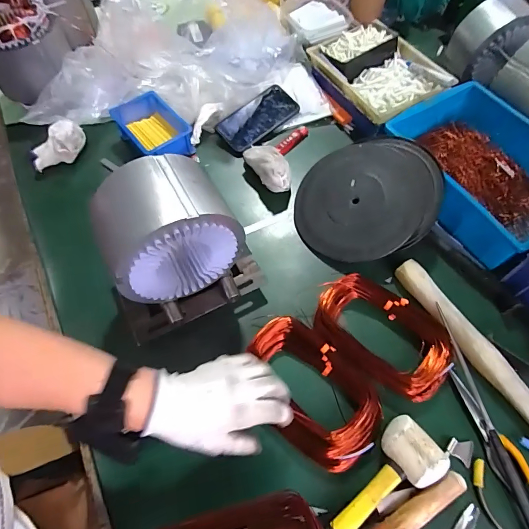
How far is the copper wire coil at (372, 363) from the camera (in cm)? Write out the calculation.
Edges: (320, 294), (446, 378)
Physical size parallel to the image plane ≈ 20.3 cm
Size in the image = √((446 - 320)² + (378 - 294)²) = 151 px
Focal length ≈ 360 px
Distance from the camera = focal length · physical size / size in the image = 360 · 20.3 / 151 = 48.4 cm
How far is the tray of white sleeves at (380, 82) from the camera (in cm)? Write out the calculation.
Edges: (307, 49), (457, 82)
Physical size parallel to the image plane ≈ 30.0 cm
Size in the image = √((457 - 307)² + (82 - 49)²) = 154 px
Distance from the camera = focal length · physical size / size in the image = 360 · 30.0 / 154 = 70.1 cm
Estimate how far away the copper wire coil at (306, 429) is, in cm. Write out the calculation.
Edges: (250, 340), (370, 447)
Physical size parallel to the image plane ≈ 20.5 cm
Size in the image = √((370 - 250)² + (447 - 340)²) = 161 px
Distance from the camera = focal length · physical size / size in the image = 360 · 20.5 / 161 = 45.8 cm
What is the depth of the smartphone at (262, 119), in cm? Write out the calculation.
Edges: (224, 142), (290, 96)
Physical size parallel to the image plane ≈ 15.8 cm
Size in the image = √((290 - 224)² + (142 - 96)²) = 80 px
Distance from the camera = focal length · physical size / size in the image = 360 · 15.8 / 80 = 71.1 cm
